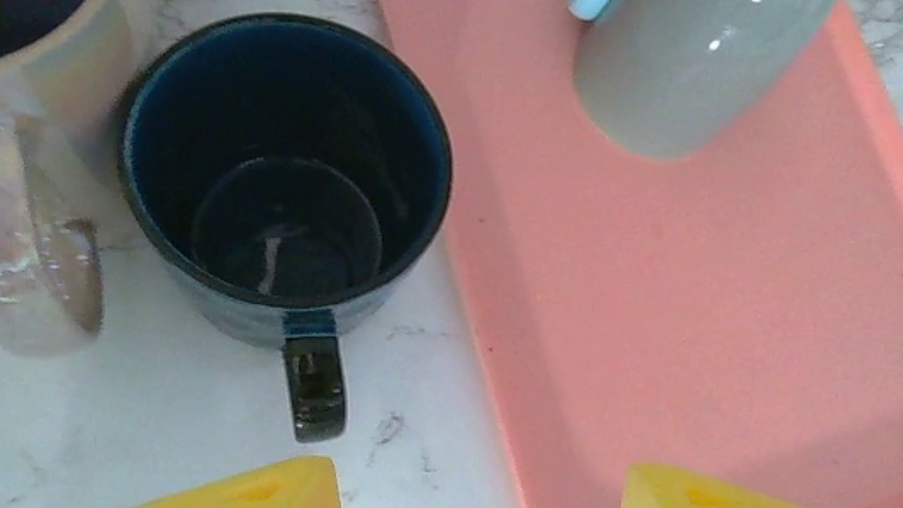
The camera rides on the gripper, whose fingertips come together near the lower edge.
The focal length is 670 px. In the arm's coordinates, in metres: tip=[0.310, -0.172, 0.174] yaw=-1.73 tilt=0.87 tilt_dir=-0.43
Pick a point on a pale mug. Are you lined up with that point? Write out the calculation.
Pale mug: pixel (21, 106)
Going straight down, the gripper lands at: (348, 495)
Error right in the image ≈ -0.091 m
Error up in the image ≈ 0.082 m
Image right, in the arm's axes = (cos(yaw), sin(yaw)) = (cos(-1.73), sin(-1.73)) = (-0.159, -0.987)
Image up, in the arm's axes = (-sin(yaw), cos(yaw)) = (0.987, -0.159)
Move = error right * image right + error up * image up = -0.091 * (-0.159, -0.987) + 0.082 * (0.987, -0.159) = (0.095, 0.077) m
New position = tip + move = (0.310, -0.172) + (0.095, 0.077) = (0.405, -0.095) m
Length of the move = sqrt(0.095^2 + 0.077^2) = 0.122 m
Lined up (within 0.02 m)? 0.122 >= 0.02, so no
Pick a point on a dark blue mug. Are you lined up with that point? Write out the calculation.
Dark blue mug: pixel (284, 180)
Going straight down, the gripper lands at: (348, 495)
Error right in the image ≈ -0.035 m
Error up in the image ≈ 0.118 m
Image right, in the arm's axes = (cos(yaw), sin(yaw)) = (cos(-1.73), sin(-1.73)) = (-0.159, -0.987)
Image up, in the arm's axes = (-sin(yaw), cos(yaw)) = (0.987, -0.159)
Move = error right * image right + error up * image up = -0.035 * (-0.159, -0.987) + 0.118 * (0.987, -0.159) = (0.122, 0.016) m
New position = tip + move = (0.310, -0.172) + (0.122, 0.016) = (0.432, -0.156) m
Length of the move = sqrt(0.122^2 + 0.016^2) = 0.123 m
Lined up (within 0.02 m)? 0.123 >= 0.02, so no
